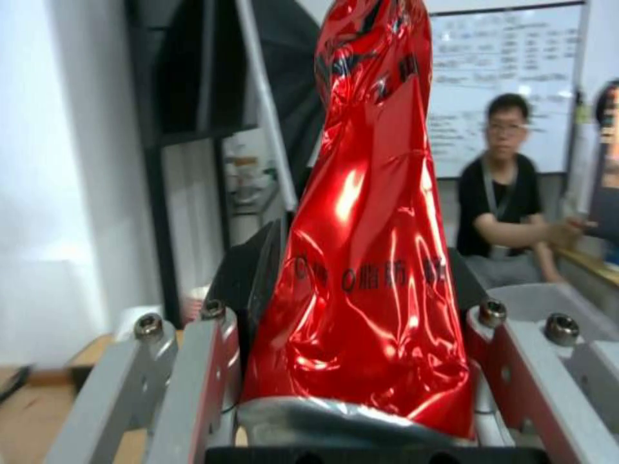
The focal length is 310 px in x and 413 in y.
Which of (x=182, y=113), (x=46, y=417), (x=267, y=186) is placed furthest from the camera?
(x=267, y=186)

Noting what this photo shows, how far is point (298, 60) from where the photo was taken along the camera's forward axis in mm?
1187

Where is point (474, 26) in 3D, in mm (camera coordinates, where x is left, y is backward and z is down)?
(-1217, -2320, -1150)

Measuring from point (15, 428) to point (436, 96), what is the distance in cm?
262.5

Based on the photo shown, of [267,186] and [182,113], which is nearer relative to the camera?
[182,113]

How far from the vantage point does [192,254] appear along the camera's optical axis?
3.650ft

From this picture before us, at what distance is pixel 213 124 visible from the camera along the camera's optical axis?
1.00 meters

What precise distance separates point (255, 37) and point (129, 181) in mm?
509

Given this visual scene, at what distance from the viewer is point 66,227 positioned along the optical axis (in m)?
0.75

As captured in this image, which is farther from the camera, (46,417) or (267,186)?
(267,186)

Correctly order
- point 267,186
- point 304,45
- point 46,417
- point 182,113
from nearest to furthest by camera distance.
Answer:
point 46,417, point 182,113, point 304,45, point 267,186

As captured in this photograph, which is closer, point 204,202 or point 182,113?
point 182,113

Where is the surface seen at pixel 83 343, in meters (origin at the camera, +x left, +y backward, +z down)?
(0.573, -0.768, 0.212)

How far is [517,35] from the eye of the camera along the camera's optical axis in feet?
7.58

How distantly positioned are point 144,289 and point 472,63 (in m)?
2.50

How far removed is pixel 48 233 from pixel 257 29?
2.394 feet

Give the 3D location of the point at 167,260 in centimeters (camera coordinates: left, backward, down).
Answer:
(40.9, -87.7, 6.3)

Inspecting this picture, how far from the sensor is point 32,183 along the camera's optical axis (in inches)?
28.71

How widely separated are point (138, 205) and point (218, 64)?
416mm

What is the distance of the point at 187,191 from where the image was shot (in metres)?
1.07

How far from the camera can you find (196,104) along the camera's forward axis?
0.91 metres

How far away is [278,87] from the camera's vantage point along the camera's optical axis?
115.0cm

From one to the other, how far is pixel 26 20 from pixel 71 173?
0.24 meters
